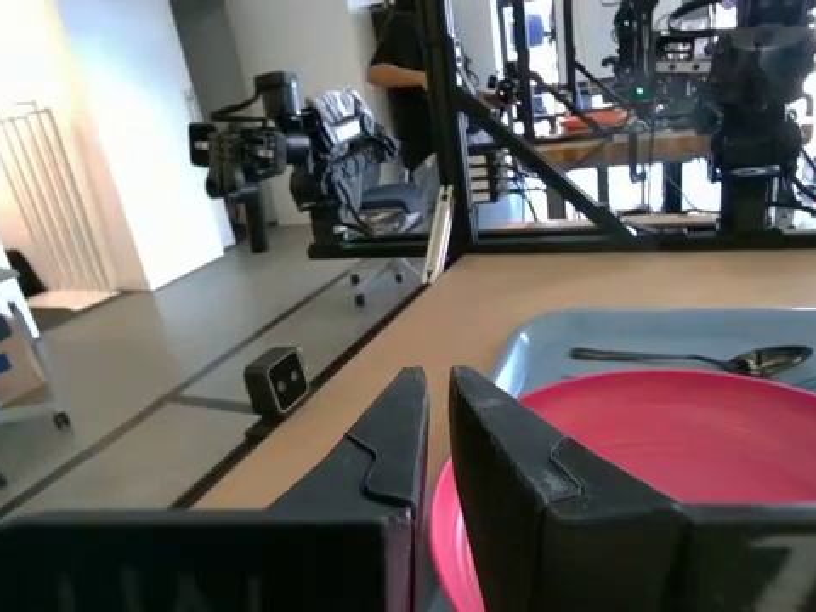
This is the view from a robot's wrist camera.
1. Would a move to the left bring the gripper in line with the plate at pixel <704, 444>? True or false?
False
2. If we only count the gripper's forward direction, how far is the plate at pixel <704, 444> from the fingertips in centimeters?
19.5 centimeters
